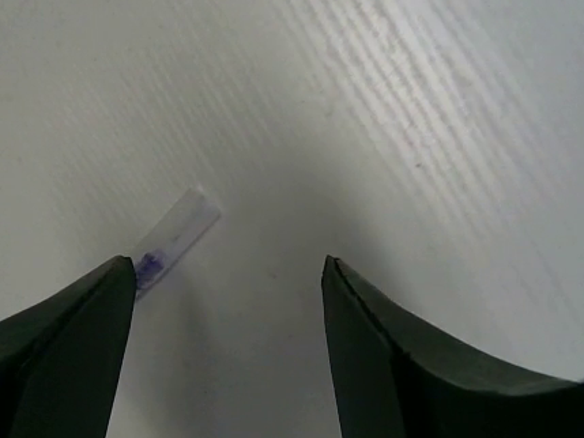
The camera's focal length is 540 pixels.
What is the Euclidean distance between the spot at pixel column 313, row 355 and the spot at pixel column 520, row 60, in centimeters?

Approx. 13.1 centimeters

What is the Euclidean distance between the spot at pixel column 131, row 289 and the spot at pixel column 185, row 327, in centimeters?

Approx. 6.8 centimeters

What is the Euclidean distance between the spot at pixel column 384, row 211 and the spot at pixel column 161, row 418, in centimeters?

Approx. 12.6 centimeters

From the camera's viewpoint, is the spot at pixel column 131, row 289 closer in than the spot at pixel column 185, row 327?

Yes

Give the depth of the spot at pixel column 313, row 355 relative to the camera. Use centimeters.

Approx. 21.1 centimeters

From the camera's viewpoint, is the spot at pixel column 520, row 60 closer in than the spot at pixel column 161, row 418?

Yes

